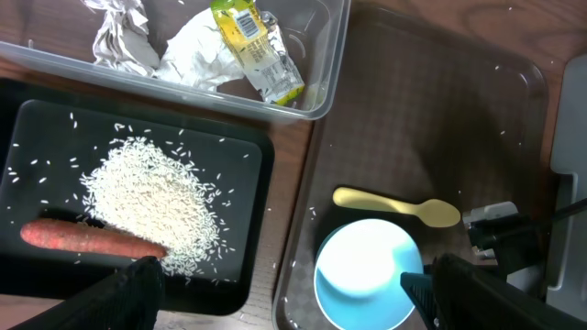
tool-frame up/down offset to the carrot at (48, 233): Down 4.3 in.
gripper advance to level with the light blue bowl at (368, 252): 7.7 in.
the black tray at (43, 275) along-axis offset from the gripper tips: 5.7 in.
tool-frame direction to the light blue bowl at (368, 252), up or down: Down.
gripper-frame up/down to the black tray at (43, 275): Down 6.2 in.
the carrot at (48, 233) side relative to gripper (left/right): Left.
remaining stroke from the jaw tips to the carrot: 6.0 in.
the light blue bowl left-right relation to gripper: Right.
